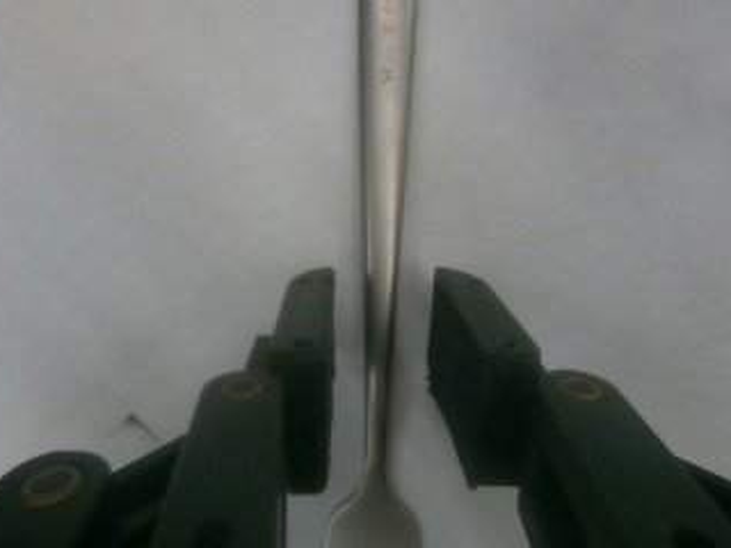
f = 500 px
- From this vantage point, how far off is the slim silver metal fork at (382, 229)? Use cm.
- That's 11.4 cm.
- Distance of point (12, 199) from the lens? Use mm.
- Maybe 119 mm.
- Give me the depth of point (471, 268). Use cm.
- Roughly 11.8 cm from the viewpoint.
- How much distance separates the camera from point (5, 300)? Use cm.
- Depth: 12.0 cm.
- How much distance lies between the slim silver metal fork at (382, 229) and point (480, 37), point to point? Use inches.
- Best guess: 1.9 in.
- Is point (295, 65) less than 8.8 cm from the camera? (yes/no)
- No
